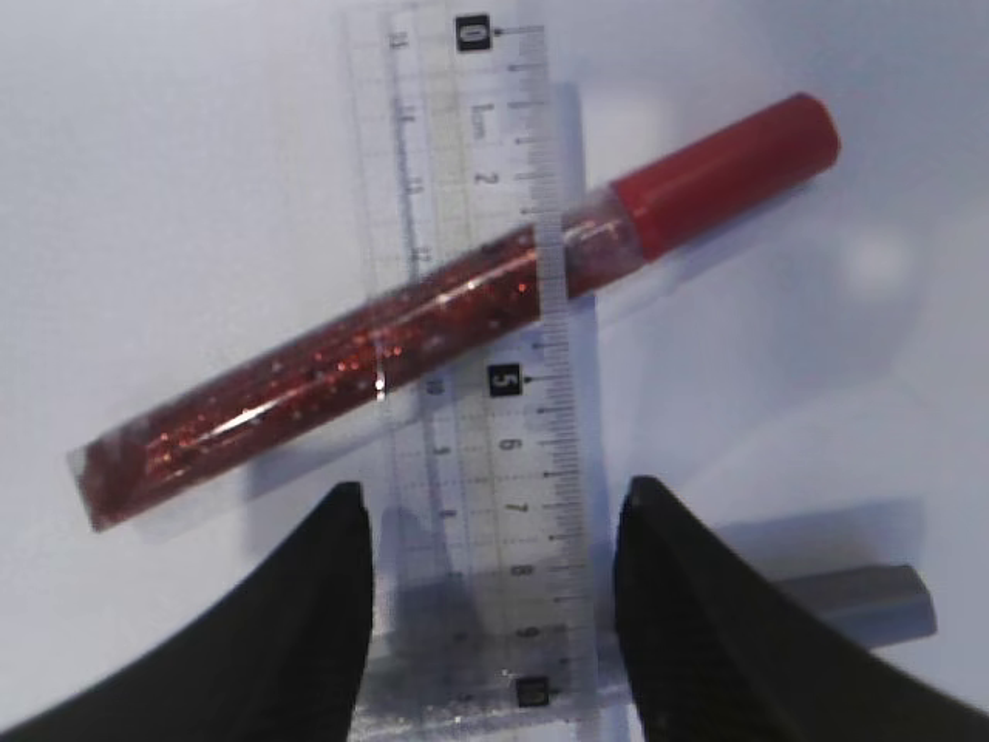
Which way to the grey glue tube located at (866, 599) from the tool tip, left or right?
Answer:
I'd say right.
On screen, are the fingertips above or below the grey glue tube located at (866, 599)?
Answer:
In the camera image, the fingertips are above the grey glue tube located at (866, 599).
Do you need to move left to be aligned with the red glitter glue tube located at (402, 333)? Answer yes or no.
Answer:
yes
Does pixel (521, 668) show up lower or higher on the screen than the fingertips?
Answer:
In the frame, pixel (521, 668) appears lower than the fingertips.
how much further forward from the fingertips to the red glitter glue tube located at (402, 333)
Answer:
0.011 m forward.
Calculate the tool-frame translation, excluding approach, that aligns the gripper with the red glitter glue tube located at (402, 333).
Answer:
Shift 0.014 m left and 0.024 m up.
